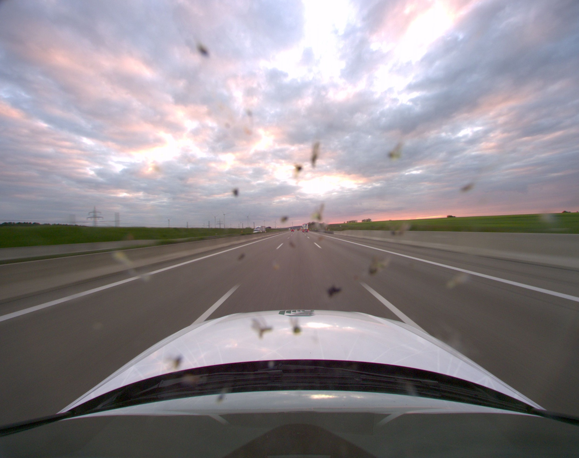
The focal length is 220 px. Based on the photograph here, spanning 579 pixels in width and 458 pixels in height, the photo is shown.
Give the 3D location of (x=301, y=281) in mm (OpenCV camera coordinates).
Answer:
(233, 1481, 6051)

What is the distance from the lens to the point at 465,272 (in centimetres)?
688

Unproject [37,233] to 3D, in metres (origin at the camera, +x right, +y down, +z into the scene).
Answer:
(-29.85, 0.67, 25.23)

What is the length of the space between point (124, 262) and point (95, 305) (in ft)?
14.8

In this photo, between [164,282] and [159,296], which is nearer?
[159,296]

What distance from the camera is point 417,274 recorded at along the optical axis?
6738mm

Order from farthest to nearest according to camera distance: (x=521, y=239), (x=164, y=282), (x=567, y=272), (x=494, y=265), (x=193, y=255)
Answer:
(x=193, y=255) → (x=521, y=239) → (x=494, y=265) → (x=567, y=272) → (x=164, y=282)

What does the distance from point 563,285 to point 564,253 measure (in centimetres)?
366

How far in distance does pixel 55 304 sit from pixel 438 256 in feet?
44.3

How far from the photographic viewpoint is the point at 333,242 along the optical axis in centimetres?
2244

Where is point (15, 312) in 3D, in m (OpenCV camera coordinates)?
(-5.16, 1.56, 4.02)

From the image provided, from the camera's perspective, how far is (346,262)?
933cm

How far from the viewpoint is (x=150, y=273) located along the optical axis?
7606 mm

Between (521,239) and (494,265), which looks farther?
(521,239)

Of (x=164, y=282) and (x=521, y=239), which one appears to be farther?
(x=521, y=239)

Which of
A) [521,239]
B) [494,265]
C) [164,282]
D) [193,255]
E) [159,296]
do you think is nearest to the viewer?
[159,296]

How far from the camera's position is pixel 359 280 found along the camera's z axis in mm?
6152

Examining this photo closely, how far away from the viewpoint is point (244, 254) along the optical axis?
12986 millimetres

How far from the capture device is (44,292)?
5.31 metres

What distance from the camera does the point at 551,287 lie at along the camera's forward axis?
515 centimetres

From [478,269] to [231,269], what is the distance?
863 cm

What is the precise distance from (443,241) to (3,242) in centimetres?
3868

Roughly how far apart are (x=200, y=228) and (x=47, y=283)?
224ft
